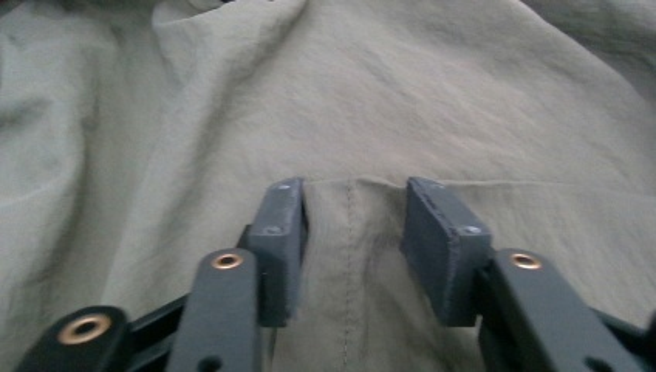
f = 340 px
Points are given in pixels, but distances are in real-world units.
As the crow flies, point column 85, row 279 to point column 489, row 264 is twelve centimetres.
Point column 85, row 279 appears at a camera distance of eleven centimetres.
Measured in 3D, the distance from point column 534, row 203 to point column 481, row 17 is ten centimetres.
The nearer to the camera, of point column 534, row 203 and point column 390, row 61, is point column 534, row 203.
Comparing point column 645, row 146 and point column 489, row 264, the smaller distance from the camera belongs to point column 489, row 264.
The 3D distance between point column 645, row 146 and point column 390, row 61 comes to ten centimetres.
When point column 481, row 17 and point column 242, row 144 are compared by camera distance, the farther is point column 481, row 17.
